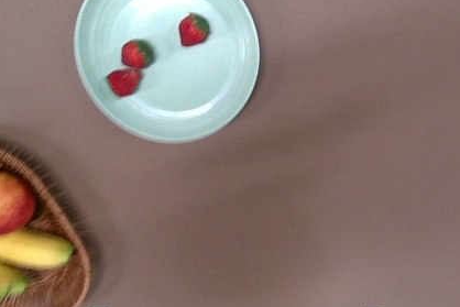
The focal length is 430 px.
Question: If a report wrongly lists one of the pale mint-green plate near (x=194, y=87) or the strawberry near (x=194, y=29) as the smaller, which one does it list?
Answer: The pale mint-green plate

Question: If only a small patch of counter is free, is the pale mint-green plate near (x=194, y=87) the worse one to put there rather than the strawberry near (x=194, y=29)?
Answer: Yes

